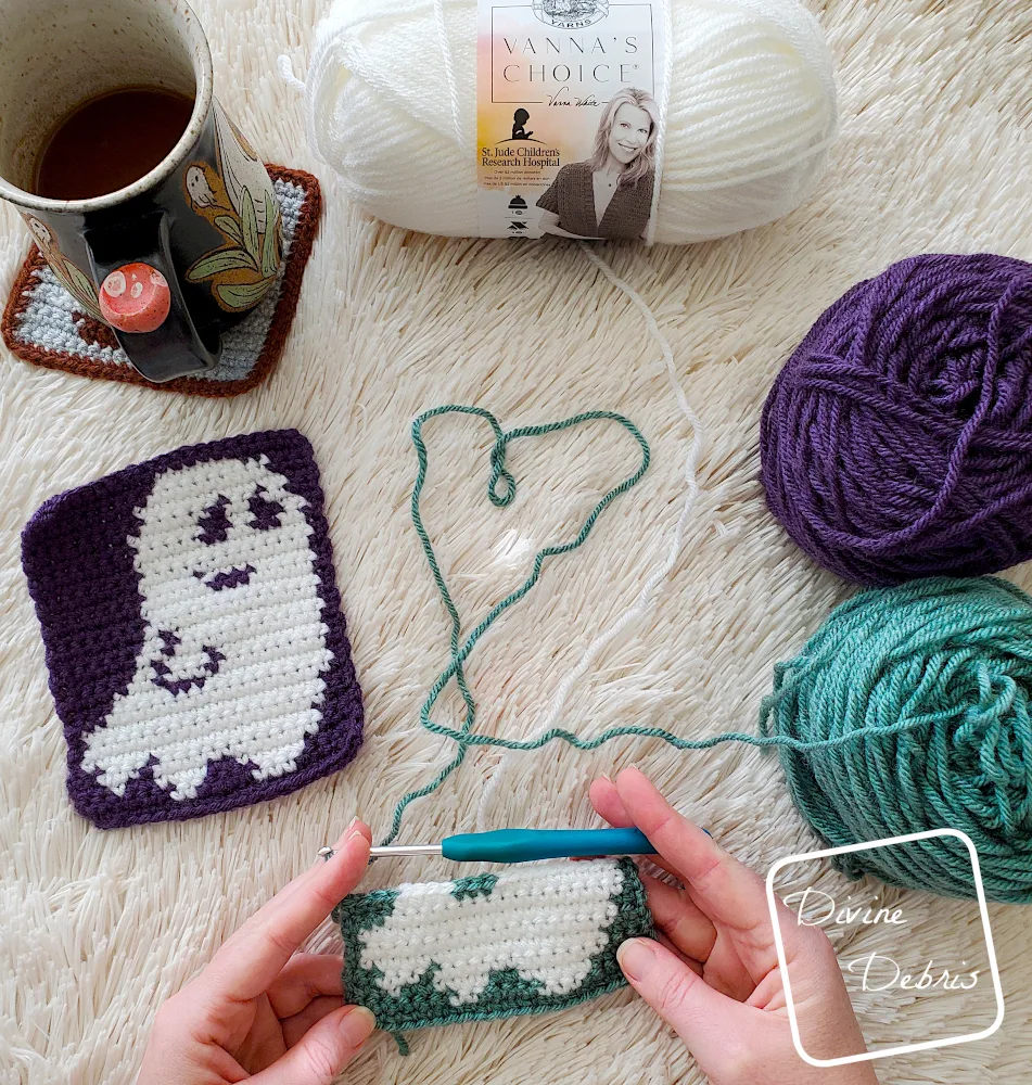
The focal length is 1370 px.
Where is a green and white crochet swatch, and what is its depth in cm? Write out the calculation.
Pixel: (489, 943)
Edges: (344, 969), (650, 915)
Size in pixels = √((650 − 344)² + (969 − 915)²) = 311 px
Real size ≈ 11.1 cm
Depth = focal length × real size ÷ size in pixels = 1370 × 11.1 ÷ 311 = 48.9 cm
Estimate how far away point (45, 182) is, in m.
0.478
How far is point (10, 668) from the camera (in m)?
0.517
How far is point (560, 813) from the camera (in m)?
0.511
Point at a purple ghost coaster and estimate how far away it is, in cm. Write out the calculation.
Pixel: (194, 632)
Edges: (194, 814), (198, 446)
Size in pixels = √((198 − 194)² + (814 − 446)²) = 368 px
Real size ≈ 13.9 cm
Depth = focal length × real size ÷ size in pixels = 1370 × 13.9 ÷ 368 = 51.7 cm
